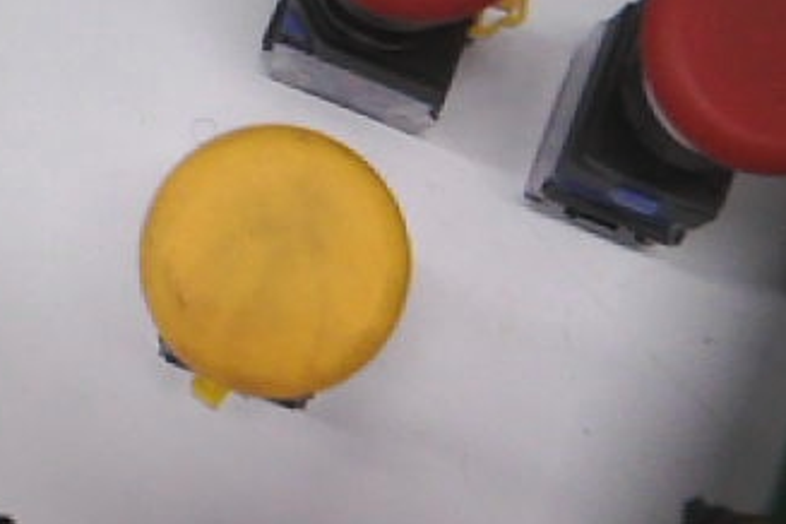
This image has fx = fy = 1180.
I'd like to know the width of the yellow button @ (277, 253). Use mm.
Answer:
~37 mm
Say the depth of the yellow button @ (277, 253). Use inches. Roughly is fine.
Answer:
~6 in
